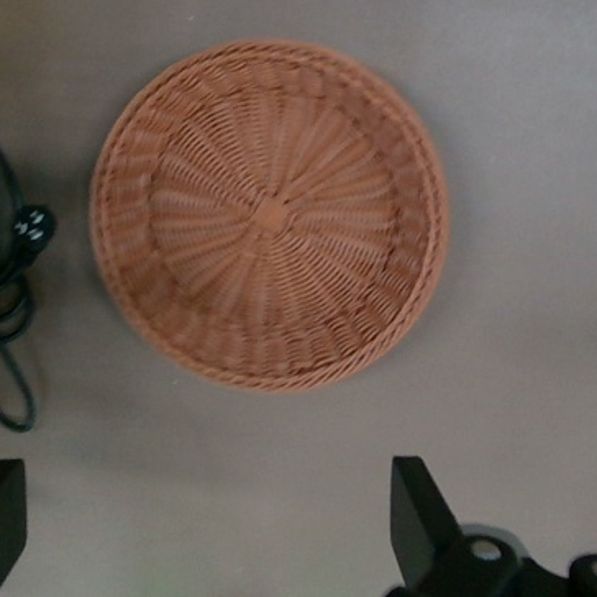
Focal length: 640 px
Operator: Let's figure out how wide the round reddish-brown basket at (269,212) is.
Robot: It's about 290 millimetres across.
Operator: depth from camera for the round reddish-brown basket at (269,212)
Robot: 554 millimetres from the camera.
